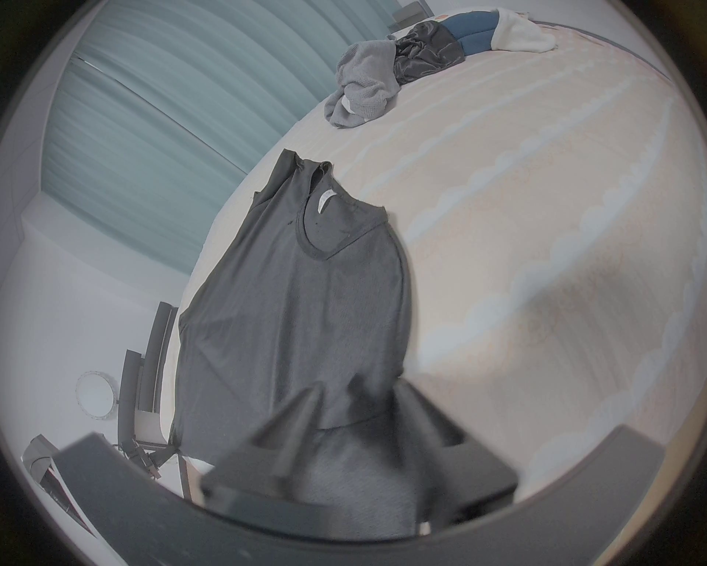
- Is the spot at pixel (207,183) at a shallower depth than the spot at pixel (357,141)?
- no
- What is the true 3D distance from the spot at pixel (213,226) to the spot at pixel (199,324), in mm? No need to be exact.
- distance from the spot at pixel (213,226) to the spot at pixel (199,324) is roughly 991 mm
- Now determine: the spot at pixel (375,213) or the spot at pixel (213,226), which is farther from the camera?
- Of the pair the spot at pixel (375,213) and the spot at pixel (213,226), the one farther out is the spot at pixel (213,226).
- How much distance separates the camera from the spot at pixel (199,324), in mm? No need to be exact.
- Looking through the camera, the spot at pixel (199,324) is about 357 mm away.
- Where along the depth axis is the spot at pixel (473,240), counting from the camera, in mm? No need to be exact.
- Relative to the camera, the spot at pixel (473,240) sits at a depth of 101 mm.
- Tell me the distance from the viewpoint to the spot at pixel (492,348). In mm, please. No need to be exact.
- Along the camera's viewing axis, the spot at pixel (492,348) is 76 mm out.
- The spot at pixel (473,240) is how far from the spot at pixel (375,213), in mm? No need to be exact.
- Measured point to point, the spot at pixel (375,213) and the spot at pixel (473,240) are 78 mm apart.
